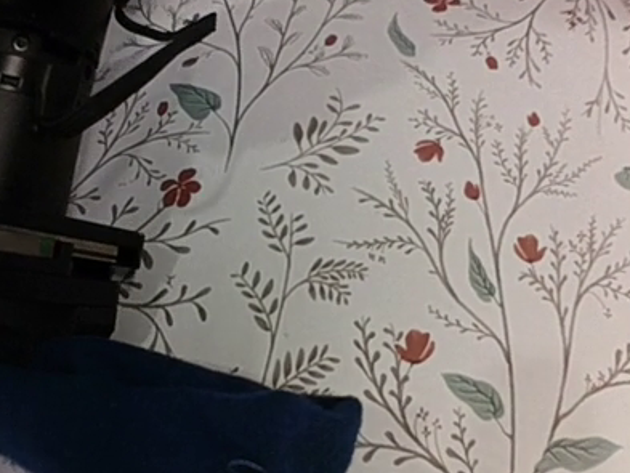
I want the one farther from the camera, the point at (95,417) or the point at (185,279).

The point at (185,279)

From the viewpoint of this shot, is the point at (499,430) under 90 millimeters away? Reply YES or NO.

NO

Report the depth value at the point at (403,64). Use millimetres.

241 millimeters

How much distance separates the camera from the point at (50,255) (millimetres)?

148 millimeters

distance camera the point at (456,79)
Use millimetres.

233 millimeters

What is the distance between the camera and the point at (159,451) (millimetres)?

155 millimeters

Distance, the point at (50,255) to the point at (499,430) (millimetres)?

151 millimeters

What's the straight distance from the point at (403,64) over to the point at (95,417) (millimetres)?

195 millimeters

